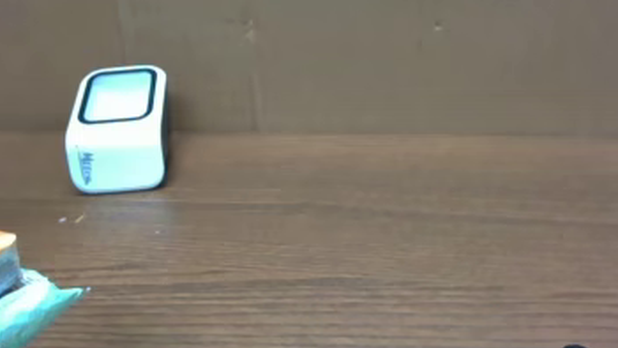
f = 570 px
range to pixel (170, 228) (millimeters) ... 482
estimated 3D distance, pixel (122, 285) to pixel (43, 267) (millimeters) ... 76
distance from camera to pixel (122, 285) (millimeters) ... 414
distance from camera to pixel (322, 113) (millimeters) ... 637
range to pixel (500, 182) (millimeters) ... 528
depth of pixel (43, 267) (millimeters) ... 437
